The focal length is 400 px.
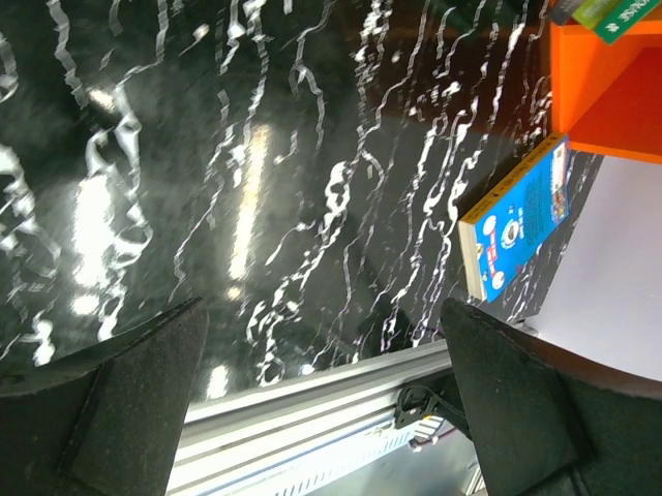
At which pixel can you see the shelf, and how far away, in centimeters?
(610, 83), 54.3 centimeters

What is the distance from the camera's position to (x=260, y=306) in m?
0.32

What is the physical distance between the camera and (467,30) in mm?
352

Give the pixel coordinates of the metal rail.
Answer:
(310, 399)

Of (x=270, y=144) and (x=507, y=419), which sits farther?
(x=270, y=144)

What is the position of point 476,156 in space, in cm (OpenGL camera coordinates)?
(15.5, 10.3, -43.3)

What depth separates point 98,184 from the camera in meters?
0.22

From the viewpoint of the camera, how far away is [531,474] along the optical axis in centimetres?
8.5

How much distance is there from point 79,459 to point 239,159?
21.6cm

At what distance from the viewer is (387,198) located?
1.205 ft

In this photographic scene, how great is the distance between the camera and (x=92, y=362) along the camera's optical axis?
0.08 metres

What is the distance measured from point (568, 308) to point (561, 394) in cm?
77.4

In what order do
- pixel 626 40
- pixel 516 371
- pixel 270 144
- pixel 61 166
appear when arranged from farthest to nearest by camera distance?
pixel 626 40, pixel 270 144, pixel 61 166, pixel 516 371

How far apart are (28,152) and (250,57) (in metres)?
0.13

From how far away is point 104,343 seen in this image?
3.76 inches

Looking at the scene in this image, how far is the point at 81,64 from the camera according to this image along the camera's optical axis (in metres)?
0.19

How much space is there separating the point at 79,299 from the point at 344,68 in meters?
0.23

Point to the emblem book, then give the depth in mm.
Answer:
[521,217], 504 mm

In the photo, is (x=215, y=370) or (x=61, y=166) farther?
(x=215, y=370)

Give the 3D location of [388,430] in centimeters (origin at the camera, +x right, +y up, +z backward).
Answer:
(7.4, -23.7, -53.1)
